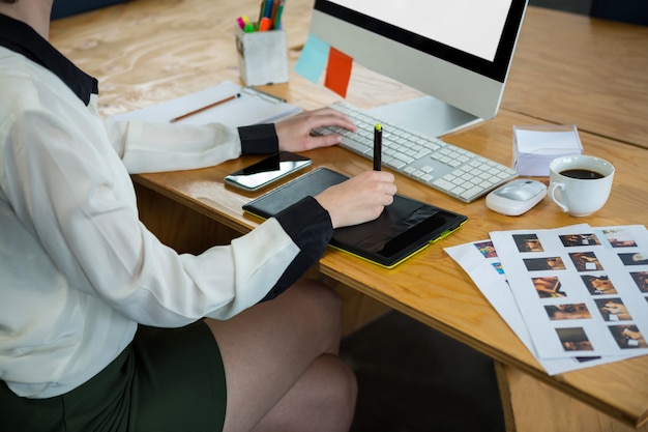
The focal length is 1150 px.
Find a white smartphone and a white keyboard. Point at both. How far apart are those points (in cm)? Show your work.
White smartphone: pixel (267, 171), depth ≈ 158.2 cm
White keyboard: pixel (422, 155), depth ≈ 159.4 cm
Difference across the image ≈ 21.6 cm
Depth difference = 159.4 - 158.2 = 1.2 cm
Distance = √(difference across the image² + depth difference²) = √(21.6² + 1.2²) = 21.6 cm
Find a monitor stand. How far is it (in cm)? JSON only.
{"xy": [425, 116], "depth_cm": 175.8}
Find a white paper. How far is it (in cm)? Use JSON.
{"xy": [507, 306], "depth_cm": 128.4}
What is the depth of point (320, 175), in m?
1.556
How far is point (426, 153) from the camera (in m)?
1.599
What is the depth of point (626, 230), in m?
1.401
